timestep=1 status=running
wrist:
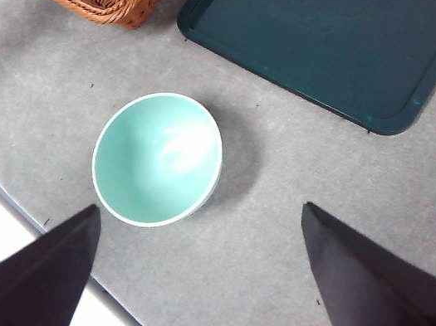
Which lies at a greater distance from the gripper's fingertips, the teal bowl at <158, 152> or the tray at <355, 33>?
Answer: The tray.
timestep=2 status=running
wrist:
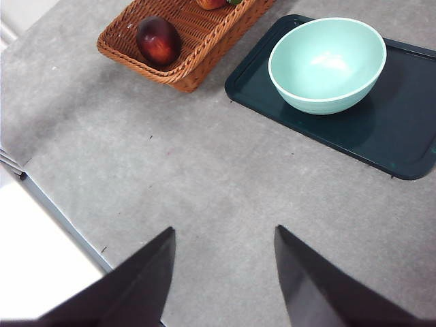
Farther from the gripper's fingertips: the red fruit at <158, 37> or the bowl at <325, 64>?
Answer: The red fruit.
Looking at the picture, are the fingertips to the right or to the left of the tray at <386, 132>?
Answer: Left.
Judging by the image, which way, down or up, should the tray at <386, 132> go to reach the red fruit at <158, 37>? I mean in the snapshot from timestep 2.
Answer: Up.
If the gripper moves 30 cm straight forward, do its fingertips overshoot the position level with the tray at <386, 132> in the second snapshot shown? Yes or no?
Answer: Yes.
